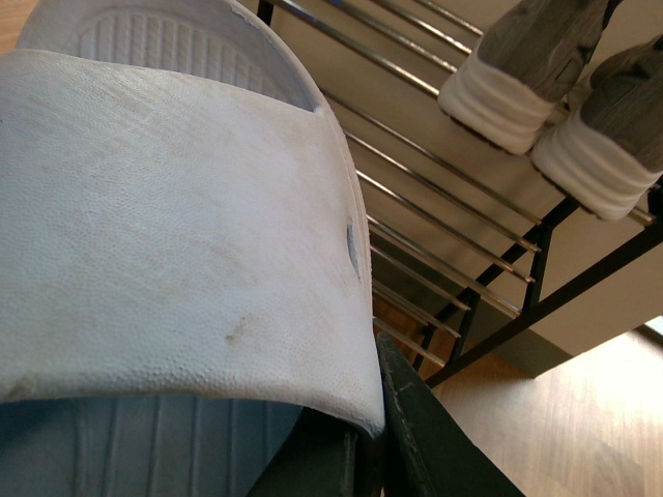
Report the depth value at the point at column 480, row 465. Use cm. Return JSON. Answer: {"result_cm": 6.1}
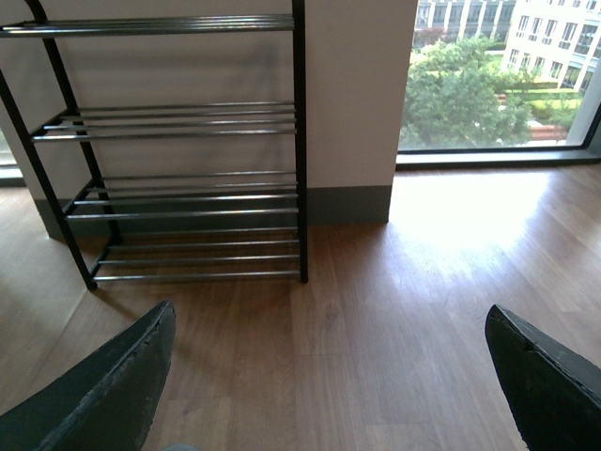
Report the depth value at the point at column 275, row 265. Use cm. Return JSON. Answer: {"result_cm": 93.4}
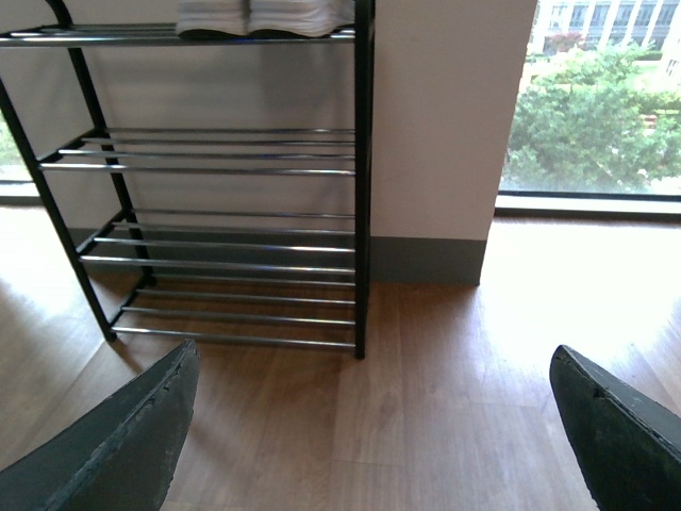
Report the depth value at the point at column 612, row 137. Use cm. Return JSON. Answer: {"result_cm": 115.9}
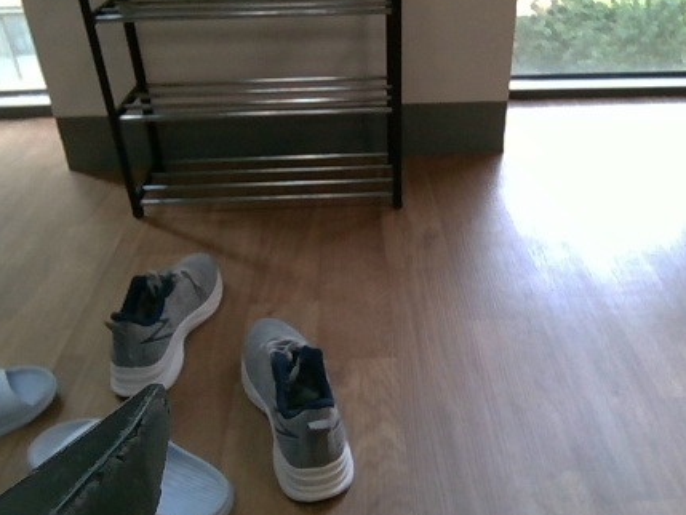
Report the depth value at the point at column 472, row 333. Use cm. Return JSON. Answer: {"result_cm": 90.6}
